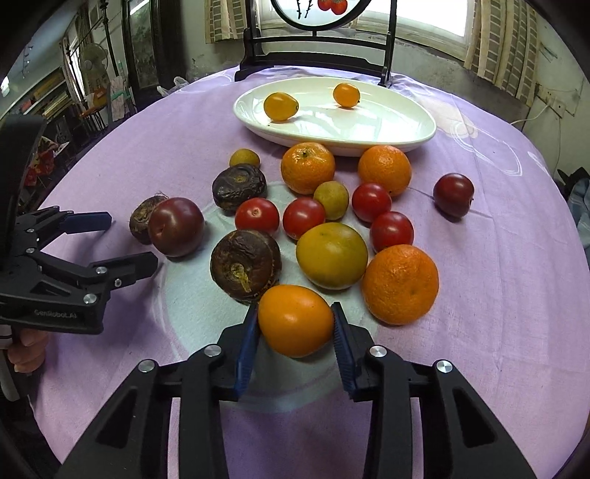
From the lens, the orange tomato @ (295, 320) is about 9.5cm away.
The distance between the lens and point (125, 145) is 26.8cm.
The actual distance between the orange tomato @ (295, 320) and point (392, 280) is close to 5.1cm.
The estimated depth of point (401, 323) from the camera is 10.9cm.
